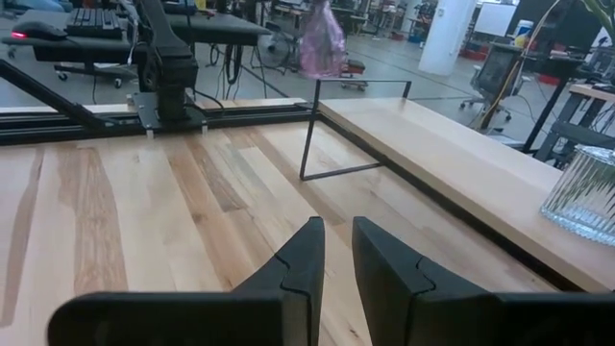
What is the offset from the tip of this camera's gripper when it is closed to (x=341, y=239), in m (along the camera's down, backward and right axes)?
(0.074, -0.331, 0.036)

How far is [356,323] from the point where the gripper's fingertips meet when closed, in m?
0.264

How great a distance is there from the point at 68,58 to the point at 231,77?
33.67 inches

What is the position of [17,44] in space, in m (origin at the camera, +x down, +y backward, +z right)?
(-0.354, -0.848, -0.796)

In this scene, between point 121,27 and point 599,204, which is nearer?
point 599,204

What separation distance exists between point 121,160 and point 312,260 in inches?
21.87

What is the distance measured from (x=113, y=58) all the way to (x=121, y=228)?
0.808m

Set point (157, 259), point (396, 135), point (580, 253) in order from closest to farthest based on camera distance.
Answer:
point (580, 253), point (157, 259), point (396, 135)

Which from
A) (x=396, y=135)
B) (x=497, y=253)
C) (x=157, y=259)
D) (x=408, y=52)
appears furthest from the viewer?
(x=408, y=52)

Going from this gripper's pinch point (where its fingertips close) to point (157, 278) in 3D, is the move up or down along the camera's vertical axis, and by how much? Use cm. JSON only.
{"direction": "down", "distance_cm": 9.6}

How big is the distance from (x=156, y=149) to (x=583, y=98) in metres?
3.164

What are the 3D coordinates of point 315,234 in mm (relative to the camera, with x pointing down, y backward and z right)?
(17, -88, 2)

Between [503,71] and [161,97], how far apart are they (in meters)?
3.580

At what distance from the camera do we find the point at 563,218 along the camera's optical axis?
27.9 cm

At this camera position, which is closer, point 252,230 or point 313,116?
point 252,230

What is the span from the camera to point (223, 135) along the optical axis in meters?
0.674

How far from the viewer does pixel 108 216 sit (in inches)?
16.09

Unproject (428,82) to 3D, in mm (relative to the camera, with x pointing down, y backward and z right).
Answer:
(-1477, -4996, 1927)

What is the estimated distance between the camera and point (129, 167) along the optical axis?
20.16 inches

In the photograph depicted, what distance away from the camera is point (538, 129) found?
2944 millimetres

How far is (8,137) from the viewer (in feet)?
1.680

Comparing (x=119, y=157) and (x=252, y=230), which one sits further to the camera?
(x=119, y=157)

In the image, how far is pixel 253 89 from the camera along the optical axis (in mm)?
3610

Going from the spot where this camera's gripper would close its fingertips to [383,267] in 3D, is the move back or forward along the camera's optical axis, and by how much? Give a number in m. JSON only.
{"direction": "back", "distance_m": 0.037}

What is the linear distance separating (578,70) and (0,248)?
3.569m

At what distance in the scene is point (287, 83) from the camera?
414.6 centimetres

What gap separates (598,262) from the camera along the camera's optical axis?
24.2cm
